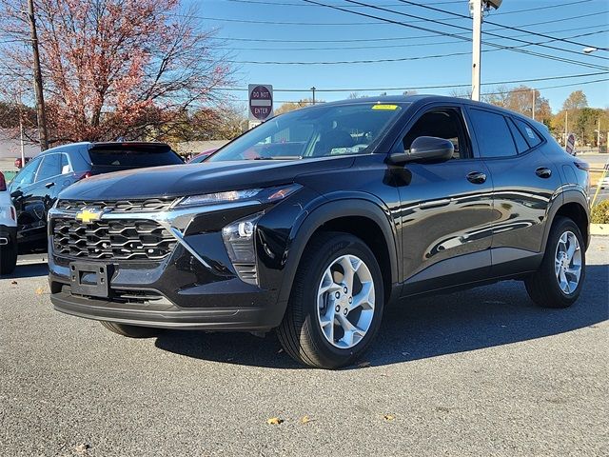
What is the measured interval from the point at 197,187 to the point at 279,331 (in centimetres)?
99

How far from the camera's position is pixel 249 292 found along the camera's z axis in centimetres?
353

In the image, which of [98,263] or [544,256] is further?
[544,256]

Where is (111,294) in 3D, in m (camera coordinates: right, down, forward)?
(-1.12, 0.38, 3.73)

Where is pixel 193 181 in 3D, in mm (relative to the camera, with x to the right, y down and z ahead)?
(-632, -268, 3658)

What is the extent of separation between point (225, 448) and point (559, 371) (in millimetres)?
2267

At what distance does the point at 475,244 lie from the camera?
4.87 m

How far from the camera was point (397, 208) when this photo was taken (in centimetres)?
425

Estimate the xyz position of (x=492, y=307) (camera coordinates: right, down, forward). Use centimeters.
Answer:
(174, 74, 594)

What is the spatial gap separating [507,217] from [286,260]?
234 centimetres

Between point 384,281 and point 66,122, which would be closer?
point 384,281

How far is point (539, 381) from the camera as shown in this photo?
3.83 m

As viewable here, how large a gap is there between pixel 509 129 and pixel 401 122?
1534 mm

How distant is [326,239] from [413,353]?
1.09 meters

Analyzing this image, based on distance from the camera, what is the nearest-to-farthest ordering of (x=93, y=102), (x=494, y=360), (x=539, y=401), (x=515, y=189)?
(x=539, y=401)
(x=494, y=360)
(x=515, y=189)
(x=93, y=102)

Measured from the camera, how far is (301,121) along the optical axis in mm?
5129

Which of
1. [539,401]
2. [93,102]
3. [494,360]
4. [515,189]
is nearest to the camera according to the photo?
[539,401]

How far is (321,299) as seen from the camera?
389cm

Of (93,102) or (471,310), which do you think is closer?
(471,310)

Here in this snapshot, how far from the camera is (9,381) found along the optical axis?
12.5 ft

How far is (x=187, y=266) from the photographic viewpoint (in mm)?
3512

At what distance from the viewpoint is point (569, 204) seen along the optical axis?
19.8ft

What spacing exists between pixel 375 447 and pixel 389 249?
160 cm
